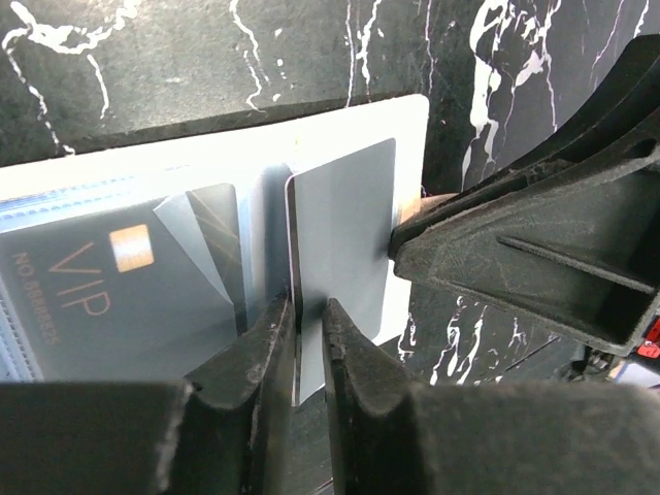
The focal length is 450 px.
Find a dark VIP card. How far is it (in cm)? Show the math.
Pixel: (124, 275)
Edges: (18, 321), (241, 271)
Apparent span = sqrt((241 - 18)^2 + (321 - 271)^2) = 229 px
Physical span: about 5.8 cm
Distance from the camera = focal length * physical span / apparent span = 450 * 5.8 / 229 = 11.4 cm
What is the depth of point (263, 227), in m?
0.14
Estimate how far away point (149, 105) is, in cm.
10.8
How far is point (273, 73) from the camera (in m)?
0.12
